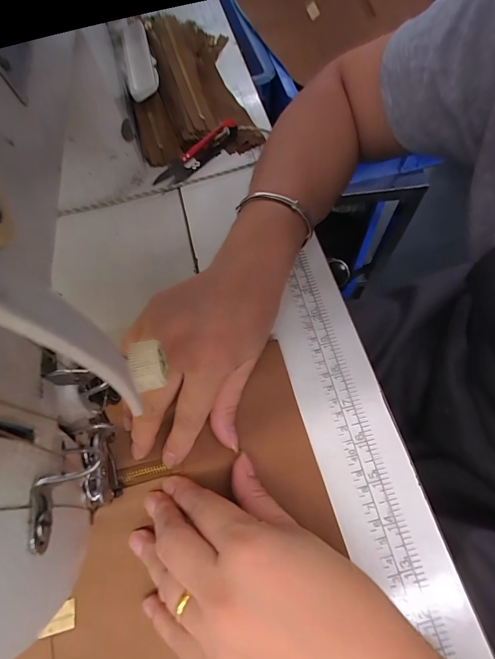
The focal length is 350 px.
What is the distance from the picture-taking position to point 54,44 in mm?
229

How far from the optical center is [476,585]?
294mm

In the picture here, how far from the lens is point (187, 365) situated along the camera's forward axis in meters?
0.204

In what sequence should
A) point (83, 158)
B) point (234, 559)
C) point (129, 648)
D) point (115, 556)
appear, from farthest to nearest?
point (83, 158)
point (115, 556)
point (129, 648)
point (234, 559)

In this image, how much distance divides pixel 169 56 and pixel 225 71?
7.2cm

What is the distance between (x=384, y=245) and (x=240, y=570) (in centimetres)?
84.3

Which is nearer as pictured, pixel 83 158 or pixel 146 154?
pixel 83 158

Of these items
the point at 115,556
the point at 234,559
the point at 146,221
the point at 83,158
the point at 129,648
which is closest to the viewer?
the point at 234,559

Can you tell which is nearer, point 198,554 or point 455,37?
point 198,554

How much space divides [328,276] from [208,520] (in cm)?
20.9

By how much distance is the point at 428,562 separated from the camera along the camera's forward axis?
21.5 centimetres

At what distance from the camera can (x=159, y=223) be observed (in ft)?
1.101

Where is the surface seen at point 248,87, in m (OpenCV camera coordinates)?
(0.001, -0.361, 0.525)

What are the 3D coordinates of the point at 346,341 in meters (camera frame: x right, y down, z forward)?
(0.078, 0.009, 0.277)

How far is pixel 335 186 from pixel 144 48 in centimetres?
22.0

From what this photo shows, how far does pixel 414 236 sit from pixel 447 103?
643 millimetres

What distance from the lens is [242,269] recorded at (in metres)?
0.242

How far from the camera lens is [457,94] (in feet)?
0.780

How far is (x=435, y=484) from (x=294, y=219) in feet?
1.059

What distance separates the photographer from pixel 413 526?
223 millimetres

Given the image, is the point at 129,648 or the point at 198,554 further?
the point at 129,648

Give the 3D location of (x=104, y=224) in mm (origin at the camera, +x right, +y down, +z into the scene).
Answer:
(-135, -99, 331)

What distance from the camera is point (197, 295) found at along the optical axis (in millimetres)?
217
